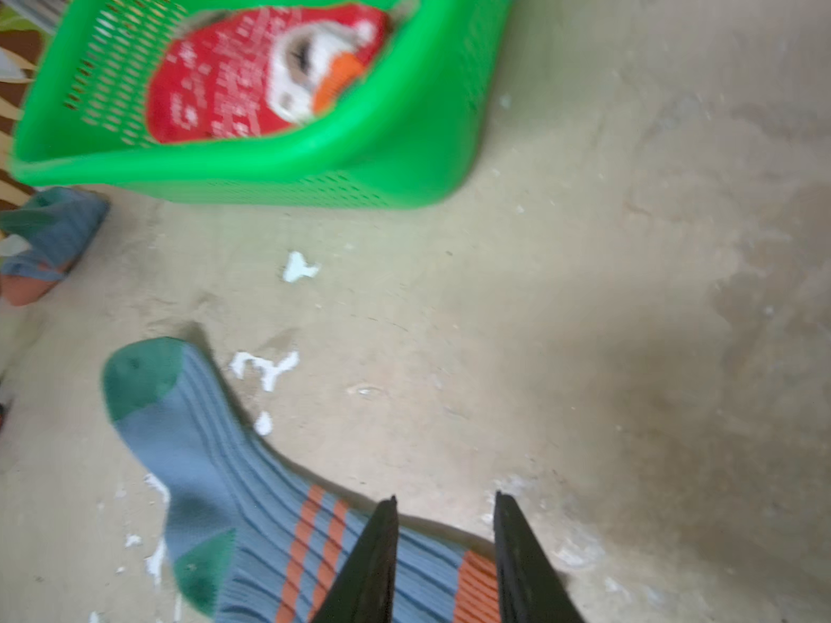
**If we only count the gripper's forward direction, how far is the sock located at (262, 535) from the fingertips (m)?**
0.062

**Determine the left-right offset of the sock located at (262, 535) from the fingertips. Measure in m.**
0.100 left

**From the wrist camera's point of view, how high or low is the sock located at (262, 535) relative to the gripper's aim (m)?**
0.100 down

